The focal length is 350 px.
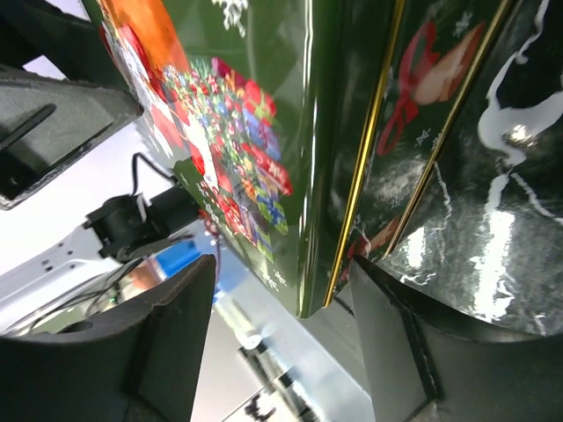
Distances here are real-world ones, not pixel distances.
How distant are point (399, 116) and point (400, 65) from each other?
0.015m

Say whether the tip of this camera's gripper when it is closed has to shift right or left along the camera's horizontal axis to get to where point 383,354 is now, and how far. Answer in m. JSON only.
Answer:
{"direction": "right", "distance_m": 0.029}

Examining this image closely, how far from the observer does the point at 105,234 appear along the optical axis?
17.99 inches

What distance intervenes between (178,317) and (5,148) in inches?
5.43

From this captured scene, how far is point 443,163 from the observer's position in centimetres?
12.6

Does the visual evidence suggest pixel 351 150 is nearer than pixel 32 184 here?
Yes

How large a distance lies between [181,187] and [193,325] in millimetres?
435

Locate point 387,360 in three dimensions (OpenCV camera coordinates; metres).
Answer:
(0.028, 0.039, 0.092)

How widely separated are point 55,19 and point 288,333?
451 mm

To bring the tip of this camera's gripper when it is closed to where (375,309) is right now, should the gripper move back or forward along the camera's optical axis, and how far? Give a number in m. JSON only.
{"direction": "back", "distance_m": 0.045}

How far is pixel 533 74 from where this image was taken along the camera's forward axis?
88 millimetres

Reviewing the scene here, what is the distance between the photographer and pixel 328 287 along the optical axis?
0.139 metres

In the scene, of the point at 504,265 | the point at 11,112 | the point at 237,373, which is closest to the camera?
the point at 504,265

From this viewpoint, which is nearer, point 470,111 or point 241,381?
point 470,111

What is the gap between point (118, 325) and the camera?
0.239 ft

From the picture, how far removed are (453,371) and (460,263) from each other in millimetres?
102

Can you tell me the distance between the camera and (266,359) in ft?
2.838

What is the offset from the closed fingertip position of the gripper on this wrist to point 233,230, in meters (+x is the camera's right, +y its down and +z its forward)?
(-0.023, -0.012, 0.019)

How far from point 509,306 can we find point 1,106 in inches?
9.13

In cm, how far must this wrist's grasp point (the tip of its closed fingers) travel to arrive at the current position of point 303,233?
4.7

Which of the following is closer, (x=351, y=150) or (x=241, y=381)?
(x=351, y=150)

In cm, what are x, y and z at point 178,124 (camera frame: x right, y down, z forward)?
(-4.5, -3.8, 14.6)

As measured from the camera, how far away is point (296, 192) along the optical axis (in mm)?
94

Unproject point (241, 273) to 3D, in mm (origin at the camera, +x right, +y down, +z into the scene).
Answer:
(-73, 100, 581)

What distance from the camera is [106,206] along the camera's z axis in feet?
1.544

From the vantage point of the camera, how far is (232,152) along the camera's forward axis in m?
0.114

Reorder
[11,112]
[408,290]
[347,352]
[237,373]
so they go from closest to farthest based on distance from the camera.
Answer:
[408,290]
[11,112]
[347,352]
[237,373]
